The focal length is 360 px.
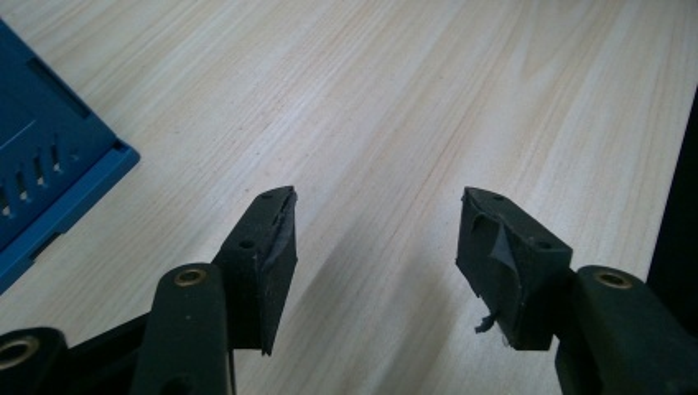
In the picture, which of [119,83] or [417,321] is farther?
[119,83]

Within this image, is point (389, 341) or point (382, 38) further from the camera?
point (382, 38)

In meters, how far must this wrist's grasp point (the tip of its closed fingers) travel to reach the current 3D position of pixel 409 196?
0.02

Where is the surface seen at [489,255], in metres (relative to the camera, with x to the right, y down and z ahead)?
(0.033, 0.014, 0.084)

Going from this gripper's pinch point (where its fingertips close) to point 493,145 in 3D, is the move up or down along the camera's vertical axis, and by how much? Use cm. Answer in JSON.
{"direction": "up", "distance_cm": 2.8}

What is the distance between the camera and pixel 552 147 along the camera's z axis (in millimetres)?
141

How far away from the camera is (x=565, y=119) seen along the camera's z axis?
147 millimetres

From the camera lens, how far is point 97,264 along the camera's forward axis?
12.1 cm

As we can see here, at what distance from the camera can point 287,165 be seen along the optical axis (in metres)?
0.14

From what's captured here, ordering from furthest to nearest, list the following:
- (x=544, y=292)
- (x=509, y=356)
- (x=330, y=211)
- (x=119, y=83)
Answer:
(x=119, y=83)
(x=330, y=211)
(x=509, y=356)
(x=544, y=292)

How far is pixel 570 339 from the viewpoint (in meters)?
0.07

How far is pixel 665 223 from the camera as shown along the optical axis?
0.13 meters

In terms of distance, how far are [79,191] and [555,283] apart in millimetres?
149

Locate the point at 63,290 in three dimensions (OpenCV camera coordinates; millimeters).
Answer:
(-95, 31, 117)

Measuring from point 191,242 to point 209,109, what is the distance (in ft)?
0.19

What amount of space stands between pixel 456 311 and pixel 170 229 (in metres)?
0.10

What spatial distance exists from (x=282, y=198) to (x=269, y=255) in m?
0.02

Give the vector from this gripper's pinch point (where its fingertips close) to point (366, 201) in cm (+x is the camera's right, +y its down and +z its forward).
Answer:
(-0.3, -0.6, 1.8)

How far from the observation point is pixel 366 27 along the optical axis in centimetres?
17.1

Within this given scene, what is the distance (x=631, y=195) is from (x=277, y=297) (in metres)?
0.13

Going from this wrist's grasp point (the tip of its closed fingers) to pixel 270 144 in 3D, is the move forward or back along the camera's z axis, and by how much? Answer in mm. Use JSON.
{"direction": "forward", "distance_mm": 29}

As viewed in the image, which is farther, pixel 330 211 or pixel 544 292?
pixel 330 211

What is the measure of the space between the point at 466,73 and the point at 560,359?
125mm

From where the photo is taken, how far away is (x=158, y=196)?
5.20 inches

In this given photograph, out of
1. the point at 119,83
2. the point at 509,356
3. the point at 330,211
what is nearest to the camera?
the point at 509,356

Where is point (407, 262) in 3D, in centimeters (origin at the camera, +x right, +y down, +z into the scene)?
(2.0, 2.2, 12.1)

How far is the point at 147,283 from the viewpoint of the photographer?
11.8 cm
